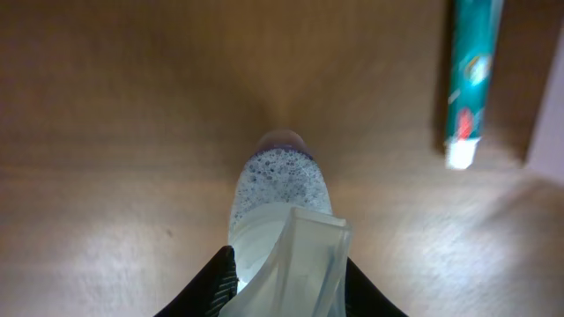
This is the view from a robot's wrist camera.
1. I'm trying to tell which is farther from the camera, the spot at pixel x=57, y=44 or the spot at pixel x=92, y=241.
the spot at pixel x=92, y=241
2. I'm trying to tell which is farther from the camera, the spot at pixel x=456, y=96 or the spot at pixel x=458, y=276.
the spot at pixel x=458, y=276
3. I'd like the distance from the camera to the spot at pixel x=213, y=164.
0.255 metres
4. Can you tell how far the spot at pixel x=87, y=131 is from the camera?
0.250 metres
5. In the actual world, the spot at pixel x=92, y=241 is how far from the spot at pixel x=213, y=164?
0.152 metres
